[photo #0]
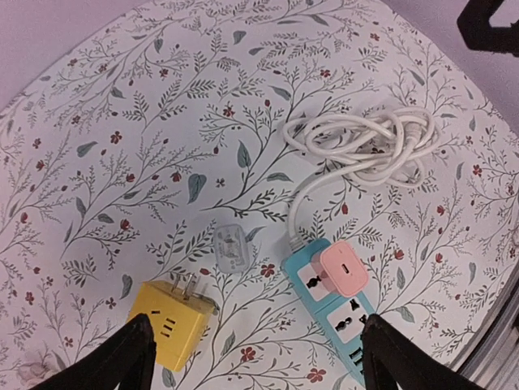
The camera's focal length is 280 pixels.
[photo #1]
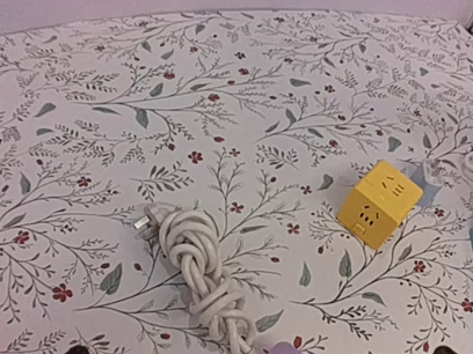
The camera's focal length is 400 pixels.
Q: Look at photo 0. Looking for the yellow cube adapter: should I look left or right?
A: left
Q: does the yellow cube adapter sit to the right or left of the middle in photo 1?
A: right
